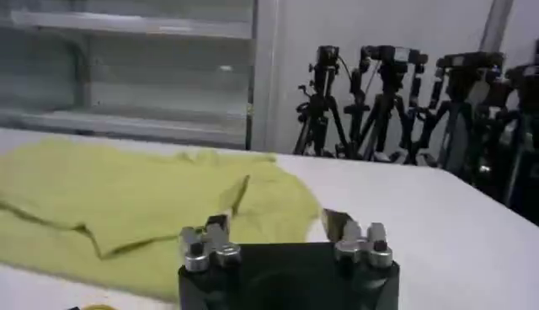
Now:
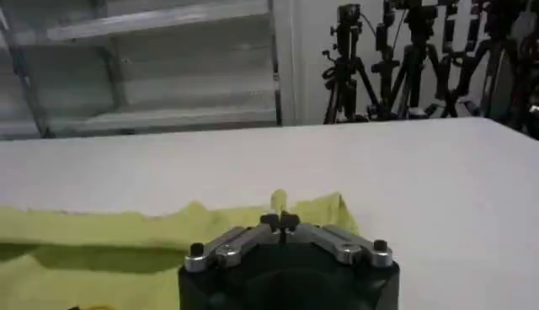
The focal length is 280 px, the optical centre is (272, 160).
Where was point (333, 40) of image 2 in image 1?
[311, 76]
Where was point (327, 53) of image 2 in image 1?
[303, 88]
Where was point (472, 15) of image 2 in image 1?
[437, 77]
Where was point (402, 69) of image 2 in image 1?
[371, 115]
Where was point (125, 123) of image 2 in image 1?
[82, 124]
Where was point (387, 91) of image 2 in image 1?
[356, 133]
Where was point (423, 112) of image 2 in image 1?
[387, 158]
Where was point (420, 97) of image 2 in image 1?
[386, 143]
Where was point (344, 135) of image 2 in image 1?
[311, 168]
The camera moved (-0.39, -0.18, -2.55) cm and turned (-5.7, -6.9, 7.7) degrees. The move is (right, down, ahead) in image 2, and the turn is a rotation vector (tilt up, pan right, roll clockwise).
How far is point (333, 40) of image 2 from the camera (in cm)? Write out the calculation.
Match in image 1: (311, 76)
Lens distortion: small
With the camera's turn undone = (311, 76) rotated by (5.7, 6.9, -7.7) degrees = (334, 35)
Disparity in y = 35 − 40 = -5 px, too small to triangulate
Estimated depth ≈ 137.4 cm
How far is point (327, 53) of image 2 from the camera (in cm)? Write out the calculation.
Match in image 1: (303, 88)
Lens distortion: small
With the camera's turn undone = (303, 88) rotated by (5.7, 6.9, -7.7) degrees = (327, 50)
Disparity in y = 50 − 53 = -3 px, too small to triangulate
Estimated depth ≈ 110.3 cm
